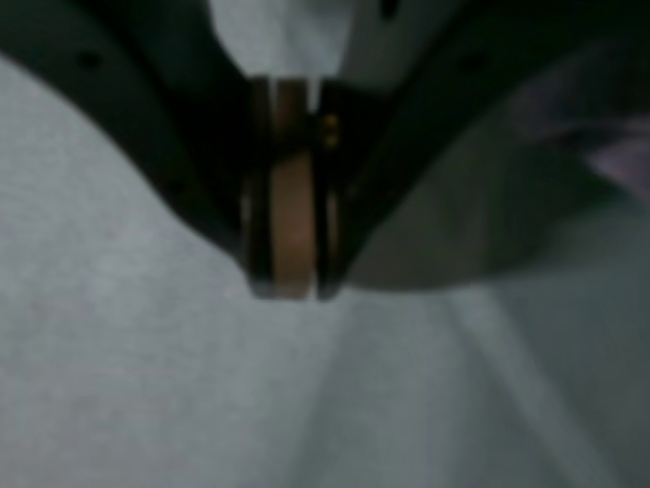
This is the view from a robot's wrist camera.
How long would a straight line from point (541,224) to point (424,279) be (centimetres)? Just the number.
3.0

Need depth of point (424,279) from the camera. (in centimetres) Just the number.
13.1

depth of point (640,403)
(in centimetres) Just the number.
13.4

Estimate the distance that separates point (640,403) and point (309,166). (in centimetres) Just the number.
10.0

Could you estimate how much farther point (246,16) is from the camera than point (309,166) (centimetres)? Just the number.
3.8

